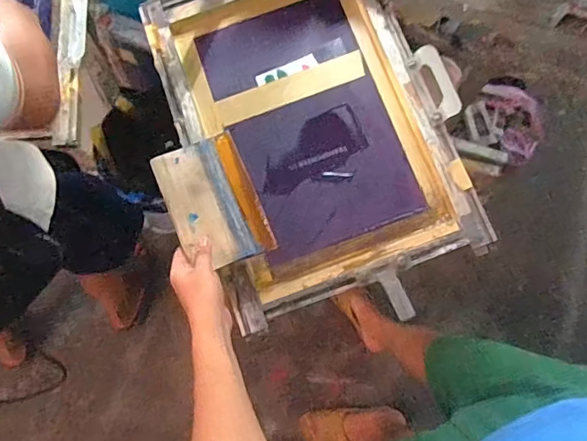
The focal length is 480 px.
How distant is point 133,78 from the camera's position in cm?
109.8

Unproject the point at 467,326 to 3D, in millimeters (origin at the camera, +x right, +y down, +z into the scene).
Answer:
(473, 284, 1362)

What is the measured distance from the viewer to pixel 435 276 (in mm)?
1373

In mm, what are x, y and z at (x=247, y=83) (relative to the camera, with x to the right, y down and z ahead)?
(-78, -232, 795)

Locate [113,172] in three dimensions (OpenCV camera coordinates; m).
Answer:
(-0.440, -0.117, 1.154)

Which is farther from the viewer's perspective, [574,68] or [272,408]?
[272,408]

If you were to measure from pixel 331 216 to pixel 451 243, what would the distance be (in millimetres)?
181

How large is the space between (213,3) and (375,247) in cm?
48.0

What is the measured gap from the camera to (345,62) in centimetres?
78.3

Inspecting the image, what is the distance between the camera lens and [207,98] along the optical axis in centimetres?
77.4

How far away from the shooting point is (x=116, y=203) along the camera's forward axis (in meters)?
1.20

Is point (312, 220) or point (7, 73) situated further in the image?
point (312, 220)

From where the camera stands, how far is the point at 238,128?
29.58 inches

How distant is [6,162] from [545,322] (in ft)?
4.28

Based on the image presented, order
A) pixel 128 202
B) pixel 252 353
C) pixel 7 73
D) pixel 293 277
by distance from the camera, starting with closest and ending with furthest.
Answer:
pixel 7 73
pixel 293 277
pixel 128 202
pixel 252 353

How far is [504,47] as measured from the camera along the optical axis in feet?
2.54

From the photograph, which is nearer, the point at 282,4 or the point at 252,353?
the point at 282,4

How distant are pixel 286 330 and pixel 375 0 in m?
0.90

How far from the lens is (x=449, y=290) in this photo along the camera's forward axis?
4.492ft

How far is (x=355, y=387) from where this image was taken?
4.264 feet

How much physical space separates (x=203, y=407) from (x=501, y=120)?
100.1 cm

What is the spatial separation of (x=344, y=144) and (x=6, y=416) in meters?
1.05

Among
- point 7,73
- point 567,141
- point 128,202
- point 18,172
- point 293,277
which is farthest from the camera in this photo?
point 567,141
